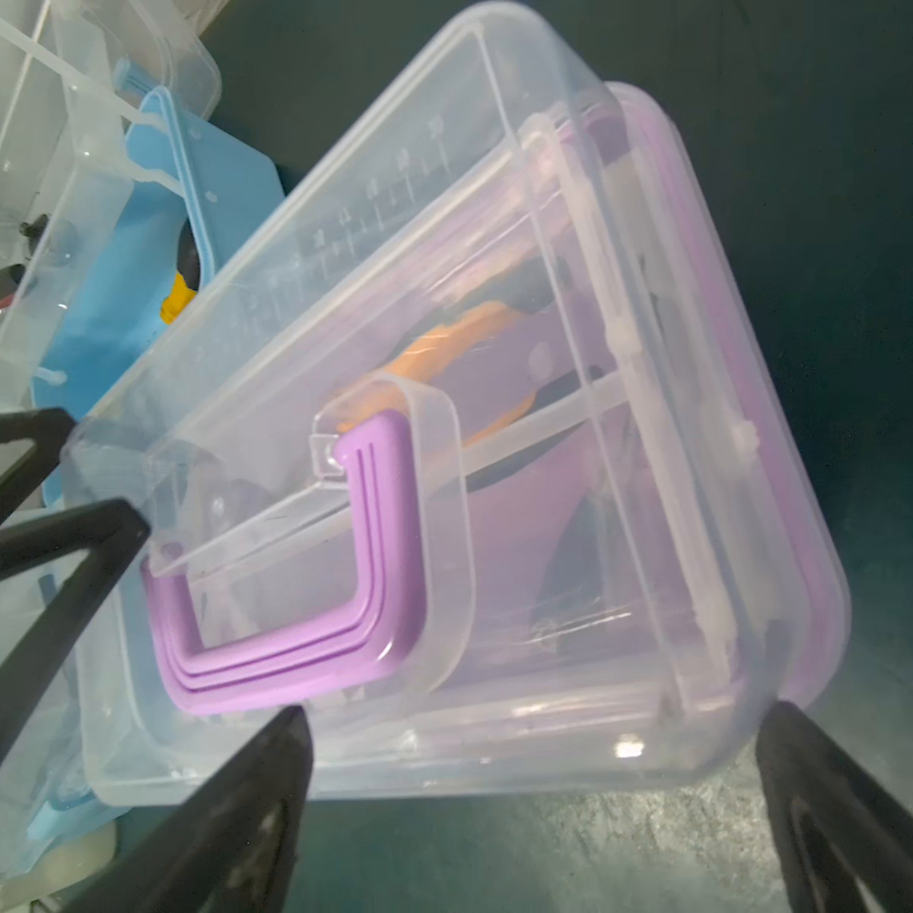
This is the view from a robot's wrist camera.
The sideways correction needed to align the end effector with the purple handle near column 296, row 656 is 6.0 cm left.
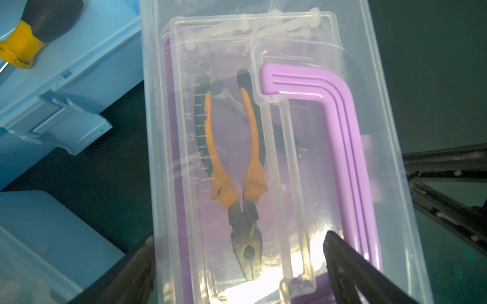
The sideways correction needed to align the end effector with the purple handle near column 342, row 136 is 6.0 cm right.
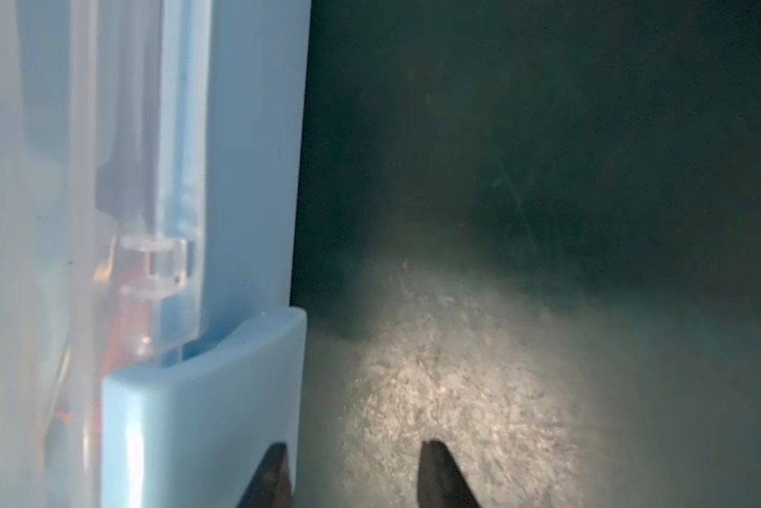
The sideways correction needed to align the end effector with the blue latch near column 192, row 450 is 2.6 cm left.
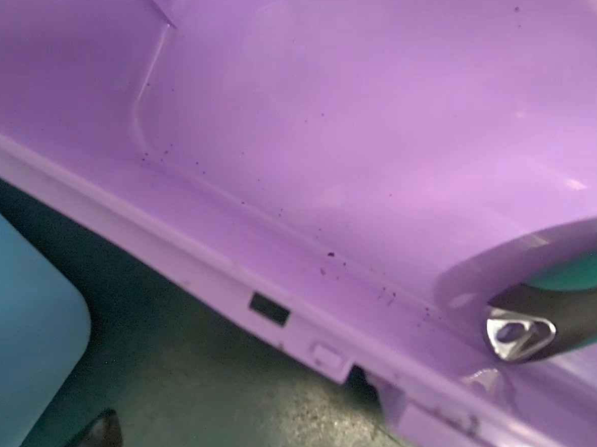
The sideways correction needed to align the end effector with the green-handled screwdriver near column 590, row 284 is 8.7 cm right.
